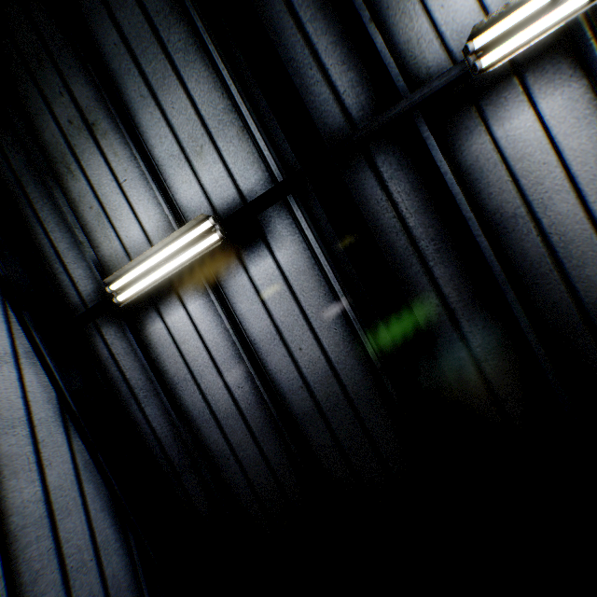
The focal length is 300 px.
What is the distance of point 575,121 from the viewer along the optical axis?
9.01 ft

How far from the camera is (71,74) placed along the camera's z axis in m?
3.93

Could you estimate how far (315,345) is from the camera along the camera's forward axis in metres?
3.64

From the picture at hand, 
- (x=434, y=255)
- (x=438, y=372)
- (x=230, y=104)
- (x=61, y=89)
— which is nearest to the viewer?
(x=438, y=372)

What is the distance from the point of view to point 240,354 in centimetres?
390

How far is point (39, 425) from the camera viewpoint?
365cm

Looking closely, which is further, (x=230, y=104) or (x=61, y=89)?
(x=61, y=89)

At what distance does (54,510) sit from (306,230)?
4.32 metres

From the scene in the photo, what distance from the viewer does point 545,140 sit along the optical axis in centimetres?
282

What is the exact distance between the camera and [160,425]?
4.38 m

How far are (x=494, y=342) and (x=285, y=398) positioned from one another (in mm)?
2480

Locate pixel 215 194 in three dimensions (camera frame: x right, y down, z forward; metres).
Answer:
(-1.02, -1.28, 3.68)

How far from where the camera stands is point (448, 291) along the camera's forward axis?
320 centimetres

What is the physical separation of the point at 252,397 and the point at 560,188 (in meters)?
4.05

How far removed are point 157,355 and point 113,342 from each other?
75 centimetres

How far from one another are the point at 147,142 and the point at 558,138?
449 cm

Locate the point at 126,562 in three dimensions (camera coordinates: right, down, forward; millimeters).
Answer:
(-2185, 3345, 3789)

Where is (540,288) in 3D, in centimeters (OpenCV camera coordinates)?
(243, -10, 299)

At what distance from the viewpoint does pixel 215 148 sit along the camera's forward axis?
3598 mm

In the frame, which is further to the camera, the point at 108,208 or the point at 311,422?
the point at 108,208

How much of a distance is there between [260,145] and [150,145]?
1.49 metres

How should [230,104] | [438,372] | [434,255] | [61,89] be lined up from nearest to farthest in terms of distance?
[438,372] < [434,255] < [230,104] < [61,89]

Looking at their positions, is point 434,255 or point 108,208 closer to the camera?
point 434,255
